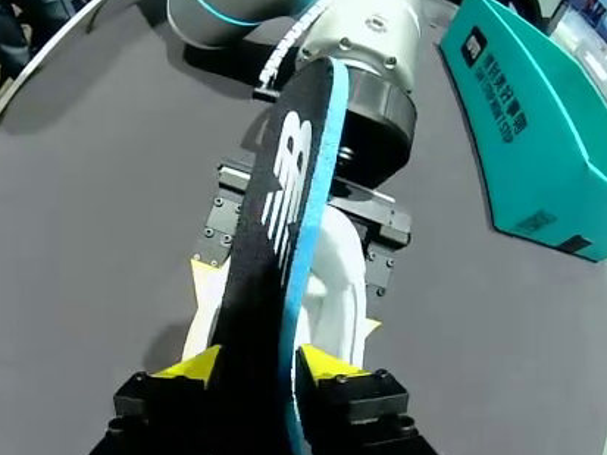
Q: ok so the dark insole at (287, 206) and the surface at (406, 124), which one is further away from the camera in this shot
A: I think the surface at (406, 124).
